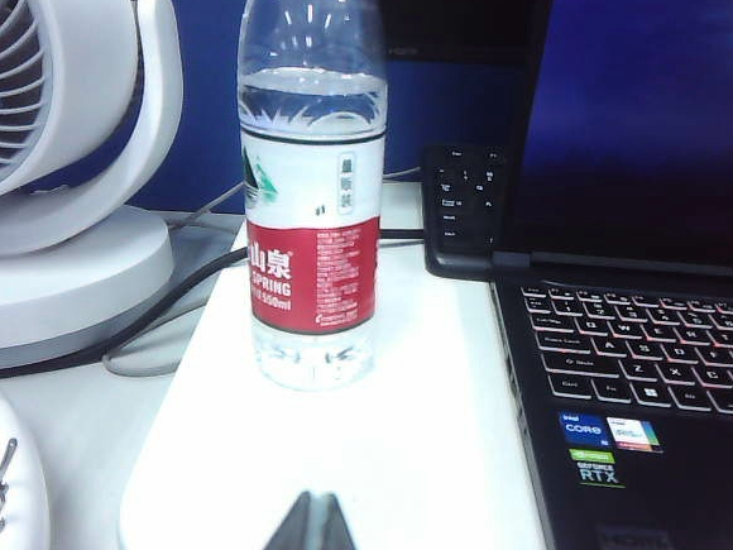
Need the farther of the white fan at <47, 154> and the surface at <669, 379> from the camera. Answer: the white fan at <47, 154>
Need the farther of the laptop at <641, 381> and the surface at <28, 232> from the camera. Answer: the surface at <28, 232>
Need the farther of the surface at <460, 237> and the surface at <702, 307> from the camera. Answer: the surface at <460, 237>
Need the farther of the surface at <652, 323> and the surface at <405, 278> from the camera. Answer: the surface at <405, 278>
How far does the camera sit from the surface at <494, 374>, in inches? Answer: about 11.8 in
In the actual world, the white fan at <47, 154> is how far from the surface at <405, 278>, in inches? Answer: about 9.0 in
